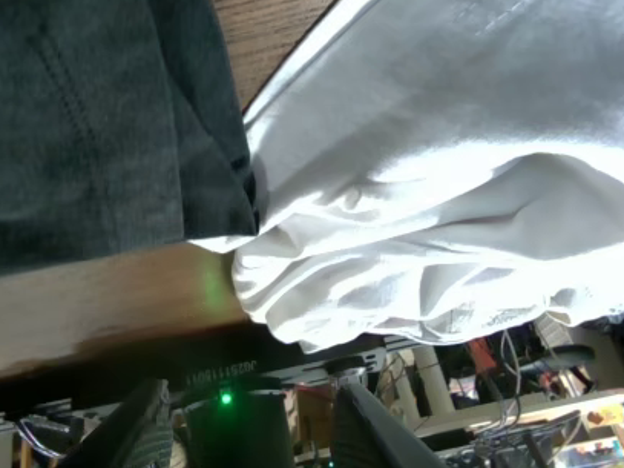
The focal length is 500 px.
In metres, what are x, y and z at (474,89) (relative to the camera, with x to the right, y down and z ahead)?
(0.036, -0.032, 0.116)

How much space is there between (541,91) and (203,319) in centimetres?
20.8

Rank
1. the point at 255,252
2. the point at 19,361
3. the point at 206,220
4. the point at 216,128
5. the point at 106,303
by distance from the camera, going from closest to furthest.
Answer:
the point at 216,128, the point at 206,220, the point at 255,252, the point at 106,303, the point at 19,361

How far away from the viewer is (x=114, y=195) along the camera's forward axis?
0.136 m

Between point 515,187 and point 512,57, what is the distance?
0.071 meters

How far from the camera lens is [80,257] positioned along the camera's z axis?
15.1cm

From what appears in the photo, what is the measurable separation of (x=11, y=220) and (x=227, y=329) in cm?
17.6

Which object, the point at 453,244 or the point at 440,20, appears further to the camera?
the point at 453,244

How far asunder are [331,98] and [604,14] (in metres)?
0.059

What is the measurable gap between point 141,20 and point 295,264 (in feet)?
0.386

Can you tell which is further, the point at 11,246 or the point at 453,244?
the point at 453,244

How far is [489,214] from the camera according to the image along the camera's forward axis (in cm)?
17.8

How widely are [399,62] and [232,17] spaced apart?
40mm

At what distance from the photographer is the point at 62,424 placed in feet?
1.008

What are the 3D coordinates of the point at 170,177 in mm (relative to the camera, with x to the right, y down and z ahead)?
(-40, -16, 136)

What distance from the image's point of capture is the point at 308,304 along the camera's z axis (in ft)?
0.699

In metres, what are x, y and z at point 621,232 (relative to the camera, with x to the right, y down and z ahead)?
(0.092, -0.001, 0.161)

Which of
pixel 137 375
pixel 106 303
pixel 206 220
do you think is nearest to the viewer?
pixel 206 220

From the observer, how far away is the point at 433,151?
124mm

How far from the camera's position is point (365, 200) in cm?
13.6

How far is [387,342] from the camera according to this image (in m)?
0.305

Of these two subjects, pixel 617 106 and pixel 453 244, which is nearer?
pixel 617 106

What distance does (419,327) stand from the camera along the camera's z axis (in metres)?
0.274
